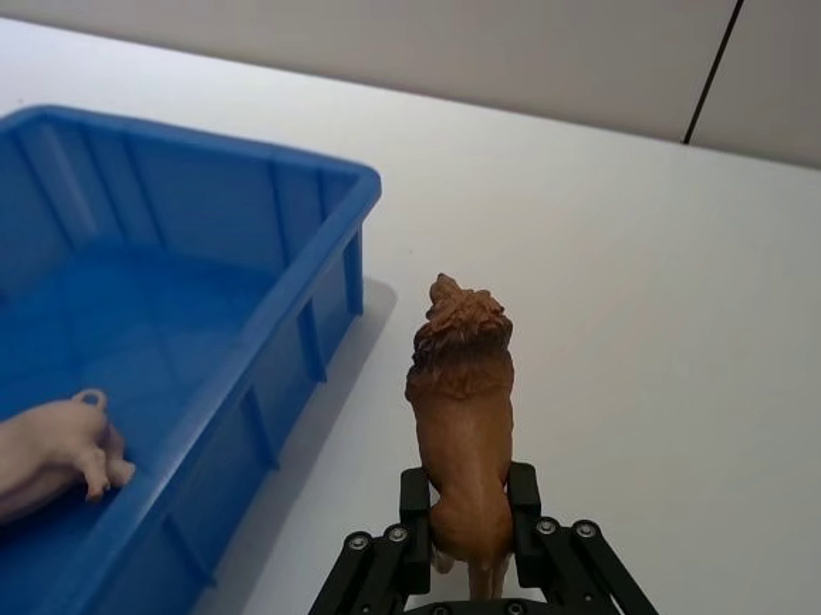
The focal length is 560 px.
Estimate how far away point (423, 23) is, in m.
0.445
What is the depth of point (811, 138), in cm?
43.4
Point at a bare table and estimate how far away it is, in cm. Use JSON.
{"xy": [710, 256], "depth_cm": 34.6}
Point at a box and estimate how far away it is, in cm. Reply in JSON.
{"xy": [306, 304], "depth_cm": 21.0}
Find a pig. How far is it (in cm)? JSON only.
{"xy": [50, 455], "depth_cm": 19.1}
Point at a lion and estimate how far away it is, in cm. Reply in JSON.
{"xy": [462, 385], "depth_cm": 16.7}
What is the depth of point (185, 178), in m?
0.268
